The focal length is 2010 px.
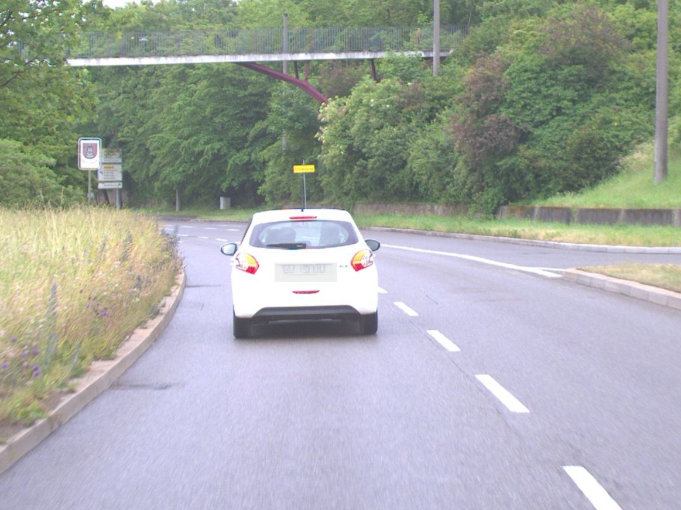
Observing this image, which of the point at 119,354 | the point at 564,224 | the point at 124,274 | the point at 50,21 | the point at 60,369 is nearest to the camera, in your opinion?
the point at 60,369

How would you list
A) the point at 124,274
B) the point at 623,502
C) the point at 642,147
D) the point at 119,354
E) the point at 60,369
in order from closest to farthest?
the point at 623,502
the point at 60,369
the point at 119,354
the point at 124,274
the point at 642,147

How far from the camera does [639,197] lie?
55.4 meters

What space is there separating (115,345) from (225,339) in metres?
4.01

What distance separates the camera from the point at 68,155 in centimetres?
6711

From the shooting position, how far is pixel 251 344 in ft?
70.7

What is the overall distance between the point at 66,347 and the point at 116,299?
5.31 metres

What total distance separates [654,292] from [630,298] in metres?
1.12

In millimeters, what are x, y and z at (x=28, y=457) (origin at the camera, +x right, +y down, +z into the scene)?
(-1852, 1195, 12036)

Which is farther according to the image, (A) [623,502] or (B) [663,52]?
(B) [663,52]

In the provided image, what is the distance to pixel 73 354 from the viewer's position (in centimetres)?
1469

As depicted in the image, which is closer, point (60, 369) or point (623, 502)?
point (623, 502)

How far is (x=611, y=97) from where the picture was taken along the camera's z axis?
217 feet

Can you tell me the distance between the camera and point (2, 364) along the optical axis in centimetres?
1393

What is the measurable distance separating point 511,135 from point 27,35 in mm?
29528

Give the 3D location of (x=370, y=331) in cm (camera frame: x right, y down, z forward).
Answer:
(35, 88, 2320)

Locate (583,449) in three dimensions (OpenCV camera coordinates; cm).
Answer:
(149, 118, 1226)

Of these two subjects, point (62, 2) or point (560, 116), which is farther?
point (560, 116)

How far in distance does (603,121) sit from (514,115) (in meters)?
3.22

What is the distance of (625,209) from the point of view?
55640 millimetres

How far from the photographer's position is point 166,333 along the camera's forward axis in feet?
73.5

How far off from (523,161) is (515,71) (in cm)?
386

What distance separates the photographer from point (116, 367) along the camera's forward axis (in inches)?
693
